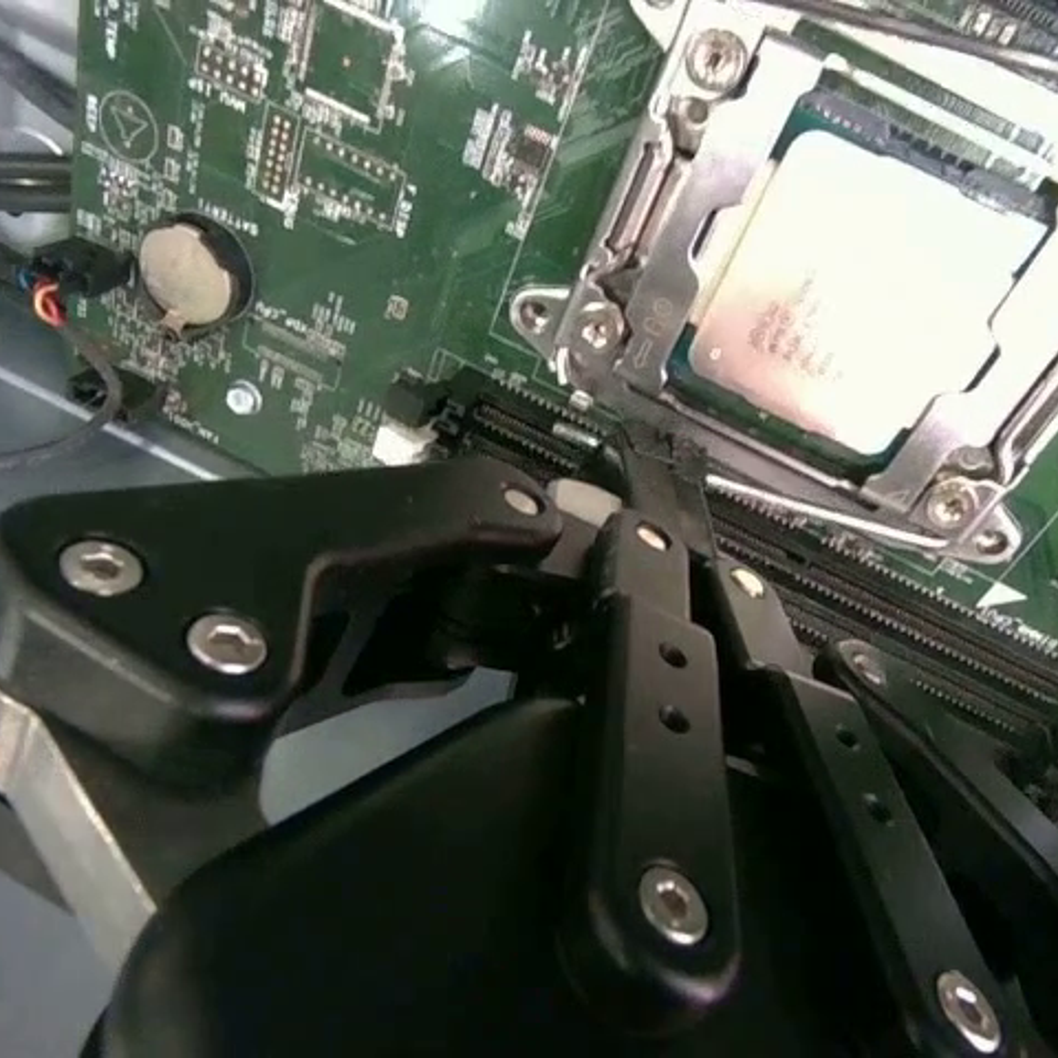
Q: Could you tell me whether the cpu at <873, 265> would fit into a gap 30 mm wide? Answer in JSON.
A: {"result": false}
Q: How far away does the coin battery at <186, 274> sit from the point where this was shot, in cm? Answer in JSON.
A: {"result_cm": 16.8}
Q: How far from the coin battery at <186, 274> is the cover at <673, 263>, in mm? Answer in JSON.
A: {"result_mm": 95}
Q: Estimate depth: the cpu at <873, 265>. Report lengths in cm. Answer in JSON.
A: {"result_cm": 13.5}
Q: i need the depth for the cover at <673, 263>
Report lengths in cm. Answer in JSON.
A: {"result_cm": 14.3}
